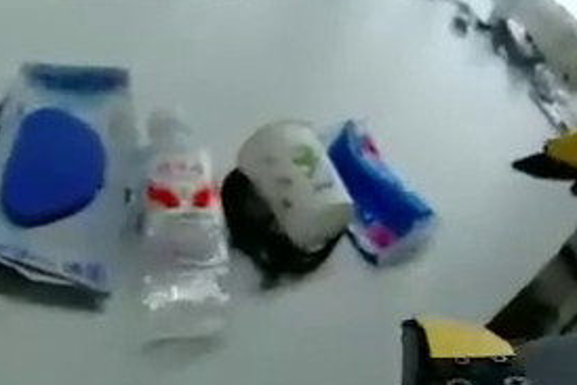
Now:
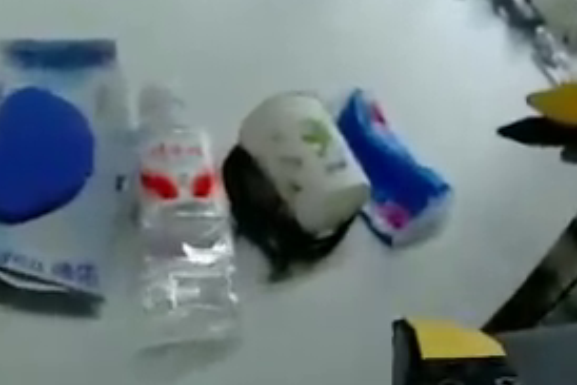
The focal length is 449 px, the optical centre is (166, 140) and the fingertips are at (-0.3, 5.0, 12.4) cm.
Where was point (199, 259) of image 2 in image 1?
[196, 263]
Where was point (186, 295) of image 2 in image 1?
[183, 295]
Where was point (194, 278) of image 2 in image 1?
[191, 281]
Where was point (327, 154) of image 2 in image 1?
[315, 175]
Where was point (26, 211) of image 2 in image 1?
[42, 216]
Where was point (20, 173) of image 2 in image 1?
[38, 182]
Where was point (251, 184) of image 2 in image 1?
[247, 203]
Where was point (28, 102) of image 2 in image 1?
[47, 120]
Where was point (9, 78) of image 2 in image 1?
[30, 99]
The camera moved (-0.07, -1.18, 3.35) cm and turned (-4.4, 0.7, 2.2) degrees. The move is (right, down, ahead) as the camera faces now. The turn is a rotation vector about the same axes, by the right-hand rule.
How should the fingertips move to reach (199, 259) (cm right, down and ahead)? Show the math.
In image 1: (196, 263)
Lens distortion: small
Corrected for the turn = (196, 263) rotated by (4.4, -0.7, -2.2) degrees = (194, 225)
Disparity in y = 225 − 259 = -34 px
Pixels from centre = 225 − 140 = 85 px
Depth = (focal length × move down − pixels from centre × move ahead) ÷ disparity = (449 × (-1.18) − 85 × 3.35) ÷ (-34) = (-529.82 − 284.75) ÷ (-34) = -814.57 ÷ (-34) = 24.0 cm
Right of the camera = (x − centre x) × depth ÷ focal length = (199 − 166) × 24.0 ÷ 449 = 1.8 cm
Down from the camera = (y − centre y) × depth ÷ focal length = (259 − 140) × 24.0 ÷ 449 = 6.4 cm
From the fingertips = (right, down, depth) − fingertips = (1.8, 6.4, 24.0) − (-0.3, 5.0, 12.4) = (2.1, 1.4, 11.6) cm
Between the fingers? no
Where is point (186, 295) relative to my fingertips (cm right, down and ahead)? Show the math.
In image 1: (183, 295)
Lens distortion: small
Corrected for the turn = (183, 295) rotated by (4.4, -0.7, -2.2) degrees = (182, 257)
Disparity in y = 257 − 295 = -38 px
Pixels from centre = 257 − 140 = 117 px
Depth = (focal length × move down − pixels from centre × move ahead) ÷ disparity = (449 × (-1.18) − 117 × 3.35) ÷ (-38) = (-529.82 − 391.95) ÷ (-38) = -921.77 ÷ (-38) = 24.3 cm
Right of the camera ≈ 1.1 cm
Down from the camera ≈ 8.8 cm
From the fingertips = (right, down, depth) − fingertips = (1.1, 8.8, 24.3) − (-0.3, 5.0, 12.4) = (1.4, 3.8, 11.9) cm
Between the fingers? no
